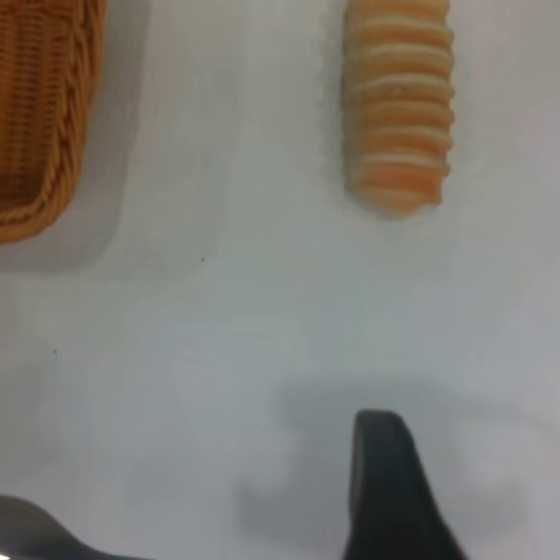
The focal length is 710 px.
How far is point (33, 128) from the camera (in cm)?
43.7
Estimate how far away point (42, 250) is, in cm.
43.2
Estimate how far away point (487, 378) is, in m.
0.42
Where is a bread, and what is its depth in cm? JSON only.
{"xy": [398, 105], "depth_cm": 39.9}
